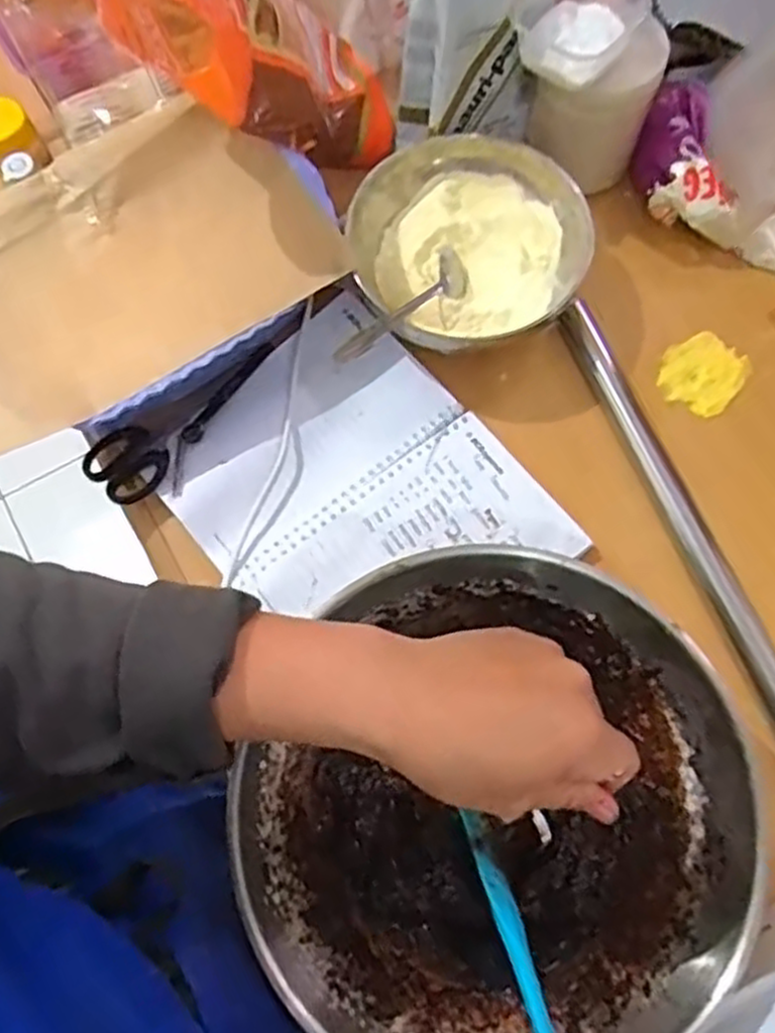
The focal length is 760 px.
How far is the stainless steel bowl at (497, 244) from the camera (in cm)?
56.6
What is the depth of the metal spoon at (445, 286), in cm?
52.1
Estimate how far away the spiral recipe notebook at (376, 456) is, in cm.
53.4
